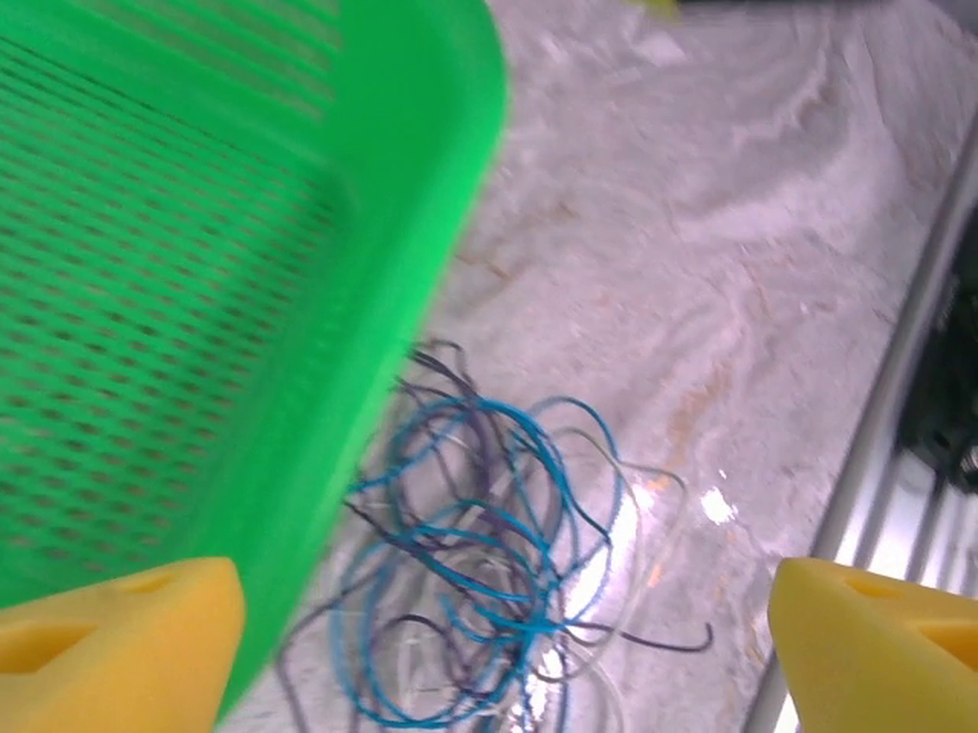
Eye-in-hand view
The alignment correction needed for the green basket near [239, 179] in the tool frame is 11.0 cm to the left and 3.6 cm up.
The approach-axis offset between the TCP and the green basket near [239, 179] is 18.6 cm.
